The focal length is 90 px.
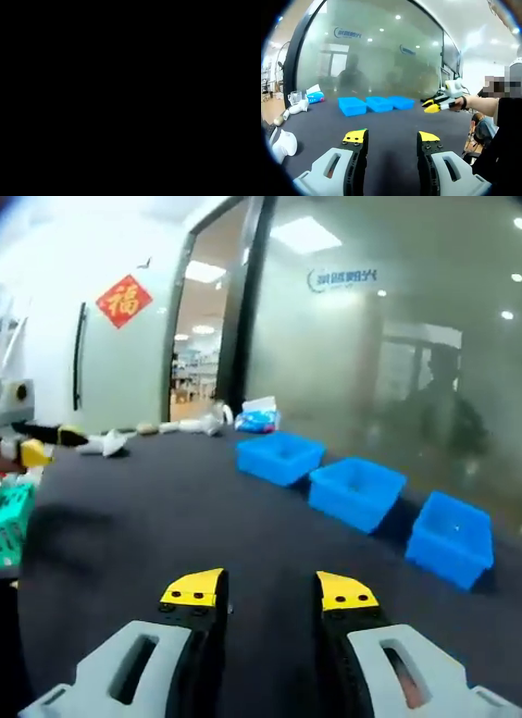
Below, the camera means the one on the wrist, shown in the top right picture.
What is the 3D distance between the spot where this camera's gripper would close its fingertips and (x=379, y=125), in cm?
23.7

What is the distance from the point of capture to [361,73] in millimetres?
630

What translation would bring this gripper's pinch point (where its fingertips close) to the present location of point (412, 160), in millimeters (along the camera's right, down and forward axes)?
(48, 107, 39)

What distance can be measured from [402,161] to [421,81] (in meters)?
1.000

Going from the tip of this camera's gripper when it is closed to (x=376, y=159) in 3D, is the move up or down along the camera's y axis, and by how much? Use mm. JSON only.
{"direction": "down", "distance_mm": 99}

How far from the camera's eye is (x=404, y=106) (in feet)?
1.838

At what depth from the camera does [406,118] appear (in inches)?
17.02

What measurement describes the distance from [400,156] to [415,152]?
48 mm

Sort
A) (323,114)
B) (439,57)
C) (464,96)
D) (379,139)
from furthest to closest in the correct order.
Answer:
1. (439,57)
2. (323,114)
3. (464,96)
4. (379,139)

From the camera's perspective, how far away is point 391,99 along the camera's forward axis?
2.121 ft

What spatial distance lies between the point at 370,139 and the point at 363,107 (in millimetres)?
193

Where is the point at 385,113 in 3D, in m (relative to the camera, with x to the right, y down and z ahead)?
(-0.049, 0.101, 0.485)

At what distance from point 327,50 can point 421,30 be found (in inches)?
45.00

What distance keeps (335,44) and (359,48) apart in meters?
0.203

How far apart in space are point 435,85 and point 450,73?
337mm

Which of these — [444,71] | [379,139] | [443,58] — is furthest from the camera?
[444,71]

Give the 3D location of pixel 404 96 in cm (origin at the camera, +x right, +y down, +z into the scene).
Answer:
(10.8, 1.2, 92.1)

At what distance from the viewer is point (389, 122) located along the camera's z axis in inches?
15.19

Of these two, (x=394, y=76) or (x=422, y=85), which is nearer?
(x=394, y=76)

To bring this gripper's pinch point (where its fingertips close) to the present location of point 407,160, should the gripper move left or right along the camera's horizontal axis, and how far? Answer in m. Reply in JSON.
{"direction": "right", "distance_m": 0.034}

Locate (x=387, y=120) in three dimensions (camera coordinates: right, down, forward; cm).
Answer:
(-3.3, 11.6, 39.5)

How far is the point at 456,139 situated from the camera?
23.1 cm

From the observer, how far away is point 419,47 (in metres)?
0.921

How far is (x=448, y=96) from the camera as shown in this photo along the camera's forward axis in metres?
0.330

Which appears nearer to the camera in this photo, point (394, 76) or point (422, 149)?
point (422, 149)

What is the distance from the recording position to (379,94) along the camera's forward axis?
2.466ft

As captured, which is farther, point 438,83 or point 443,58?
point 438,83
